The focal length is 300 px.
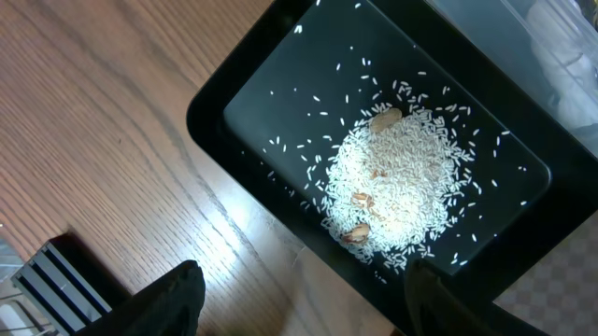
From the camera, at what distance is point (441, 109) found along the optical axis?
0.823 feet

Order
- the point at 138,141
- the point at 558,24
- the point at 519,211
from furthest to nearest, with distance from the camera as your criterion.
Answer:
the point at 138,141 → the point at 519,211 → the point at 558,24

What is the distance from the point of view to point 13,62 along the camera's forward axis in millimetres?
284

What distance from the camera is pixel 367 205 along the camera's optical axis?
10.23 inches

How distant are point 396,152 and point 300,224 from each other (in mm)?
100

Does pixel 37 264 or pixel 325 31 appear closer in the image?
pixel 325 31

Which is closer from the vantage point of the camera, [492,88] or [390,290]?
[492,88]

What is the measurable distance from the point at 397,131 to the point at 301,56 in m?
0.103

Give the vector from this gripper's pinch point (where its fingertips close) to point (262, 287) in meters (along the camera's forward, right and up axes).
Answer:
(0.193, -0.037, -0.080)

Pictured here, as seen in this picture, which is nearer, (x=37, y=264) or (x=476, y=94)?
(x=476, y=94)

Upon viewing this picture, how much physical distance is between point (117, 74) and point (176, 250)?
0.173 meters

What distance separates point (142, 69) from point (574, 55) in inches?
13.57

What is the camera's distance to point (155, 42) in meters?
0.270

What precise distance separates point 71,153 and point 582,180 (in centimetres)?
43.6

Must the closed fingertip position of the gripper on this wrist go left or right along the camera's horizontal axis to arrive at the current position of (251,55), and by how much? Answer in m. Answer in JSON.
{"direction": "left", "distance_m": 0.039}

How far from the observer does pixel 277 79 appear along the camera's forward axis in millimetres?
261

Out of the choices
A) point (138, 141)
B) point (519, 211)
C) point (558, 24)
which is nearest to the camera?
point (558, 24)

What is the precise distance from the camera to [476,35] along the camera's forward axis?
234 mm

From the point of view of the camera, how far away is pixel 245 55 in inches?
9.28

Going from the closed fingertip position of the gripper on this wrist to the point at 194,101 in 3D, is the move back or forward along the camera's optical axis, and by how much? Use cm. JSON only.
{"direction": "forward", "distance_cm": 13.2}

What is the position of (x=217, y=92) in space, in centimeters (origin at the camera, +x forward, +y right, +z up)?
(24.4, -6.8, 6.1)

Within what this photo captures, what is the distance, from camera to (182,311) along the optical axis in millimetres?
83

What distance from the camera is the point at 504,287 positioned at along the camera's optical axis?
0.223 metres

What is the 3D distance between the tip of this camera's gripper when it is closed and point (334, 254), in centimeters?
17.7

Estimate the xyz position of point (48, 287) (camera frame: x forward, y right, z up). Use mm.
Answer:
(287, -242, -113)

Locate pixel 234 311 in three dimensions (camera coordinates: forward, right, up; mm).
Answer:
(294, -65, -139)

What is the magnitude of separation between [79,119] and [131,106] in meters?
0.054
